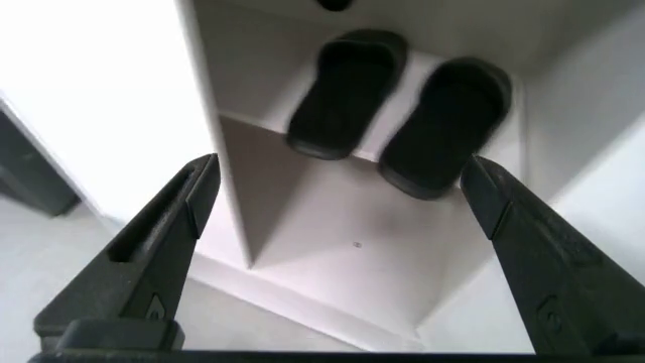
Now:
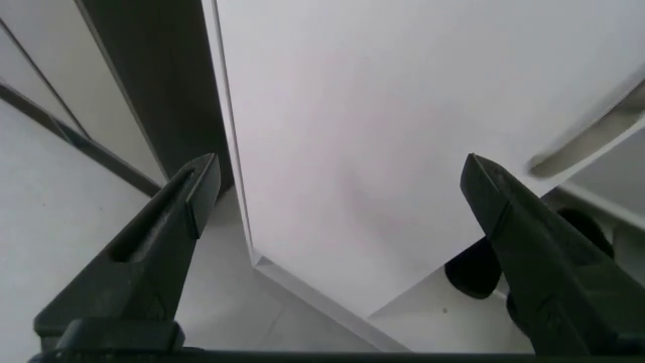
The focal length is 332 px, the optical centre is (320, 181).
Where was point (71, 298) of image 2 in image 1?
on the gripper
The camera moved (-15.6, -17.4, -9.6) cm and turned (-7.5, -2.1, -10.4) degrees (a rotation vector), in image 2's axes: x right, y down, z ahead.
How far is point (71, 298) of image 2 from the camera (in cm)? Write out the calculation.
In image 1: it moves with the camera, so can't triangulate
Estimated depth ~ 7.2 cm
